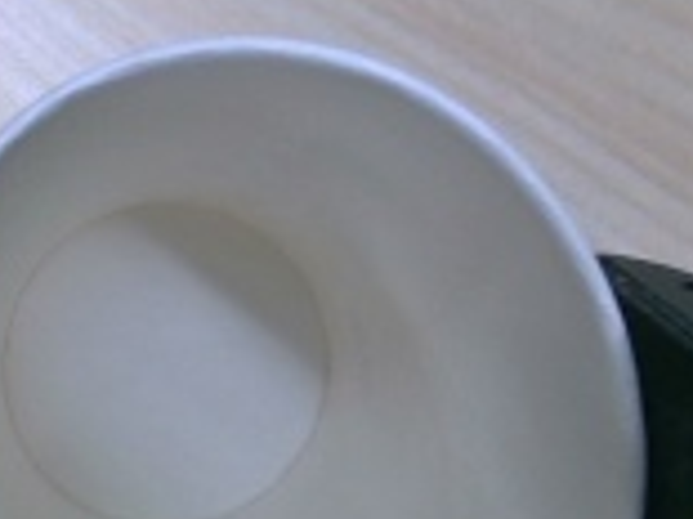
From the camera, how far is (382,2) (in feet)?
0.592

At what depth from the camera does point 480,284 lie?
9.9 cm

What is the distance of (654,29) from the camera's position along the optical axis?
7.40 inches

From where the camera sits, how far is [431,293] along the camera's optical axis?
0.354ft

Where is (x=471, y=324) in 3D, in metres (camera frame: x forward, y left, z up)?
(0.101, -0.012, -0.006)

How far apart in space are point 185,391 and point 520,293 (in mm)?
65

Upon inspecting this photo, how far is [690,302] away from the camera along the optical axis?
0.092 metres

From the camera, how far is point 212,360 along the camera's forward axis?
14.4 cm

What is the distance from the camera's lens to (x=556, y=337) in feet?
0.304

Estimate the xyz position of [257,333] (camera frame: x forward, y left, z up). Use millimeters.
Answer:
(145, 14, -11)

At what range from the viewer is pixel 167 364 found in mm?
143

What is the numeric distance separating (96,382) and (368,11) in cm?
8.5

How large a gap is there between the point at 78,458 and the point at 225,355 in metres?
0.027

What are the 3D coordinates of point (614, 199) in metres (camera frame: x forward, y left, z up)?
(0.183, -0.046, 0.011)

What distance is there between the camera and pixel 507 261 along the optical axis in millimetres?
95
